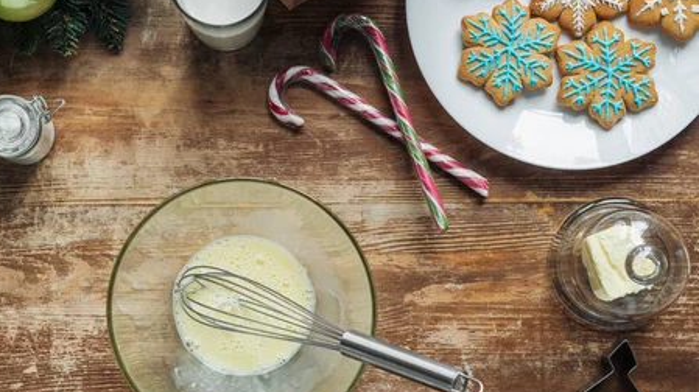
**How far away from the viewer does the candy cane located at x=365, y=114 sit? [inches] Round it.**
approximately 40in

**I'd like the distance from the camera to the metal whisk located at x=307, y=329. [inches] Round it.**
approximately 38in

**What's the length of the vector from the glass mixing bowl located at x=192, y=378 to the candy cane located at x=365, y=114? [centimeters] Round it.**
approximately 24cm

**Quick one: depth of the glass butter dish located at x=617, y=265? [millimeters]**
approximately 991mm

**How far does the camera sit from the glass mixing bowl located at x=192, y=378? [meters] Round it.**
approximately 1.00m

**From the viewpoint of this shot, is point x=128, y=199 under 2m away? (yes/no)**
yes

